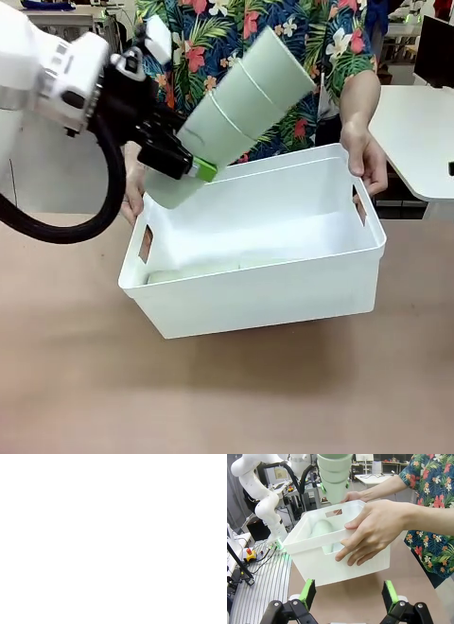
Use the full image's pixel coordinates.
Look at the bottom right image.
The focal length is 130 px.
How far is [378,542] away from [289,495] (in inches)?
88.63

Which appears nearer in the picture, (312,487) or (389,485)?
(389,485)

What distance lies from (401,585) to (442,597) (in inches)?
52.69

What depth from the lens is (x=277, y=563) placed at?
816 millimetres

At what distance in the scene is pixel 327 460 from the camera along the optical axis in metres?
0.255

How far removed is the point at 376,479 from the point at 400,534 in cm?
105.6

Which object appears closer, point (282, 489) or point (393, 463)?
point (282, 489)

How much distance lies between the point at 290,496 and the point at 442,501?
2478mm

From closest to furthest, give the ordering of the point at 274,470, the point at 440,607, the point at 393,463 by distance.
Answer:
the point at 440,607 < the point at 274,470 < the point at 393,463

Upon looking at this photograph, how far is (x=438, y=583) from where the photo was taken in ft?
1.853

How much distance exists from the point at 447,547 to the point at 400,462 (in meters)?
6.547

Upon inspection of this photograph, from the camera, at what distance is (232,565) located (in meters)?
0.681

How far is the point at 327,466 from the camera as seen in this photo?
0.273 m

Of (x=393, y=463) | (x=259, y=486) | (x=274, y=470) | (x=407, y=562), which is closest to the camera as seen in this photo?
(x=407, y=562)

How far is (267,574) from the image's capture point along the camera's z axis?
0.743 meters

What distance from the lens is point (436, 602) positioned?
36.5 centimetres

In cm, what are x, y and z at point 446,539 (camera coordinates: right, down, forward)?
(44.4, -1.8, 40.3)

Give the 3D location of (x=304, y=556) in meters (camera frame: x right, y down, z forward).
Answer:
(-0.091, 0.032, 0.315)

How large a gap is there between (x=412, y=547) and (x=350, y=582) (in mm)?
413

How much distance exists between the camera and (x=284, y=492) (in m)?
2.172

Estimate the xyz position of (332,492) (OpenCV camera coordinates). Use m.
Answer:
(-0.026, -0.172, 0.401)

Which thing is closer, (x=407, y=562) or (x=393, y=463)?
(x=407, y=562)

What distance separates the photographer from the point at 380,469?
3.909 m
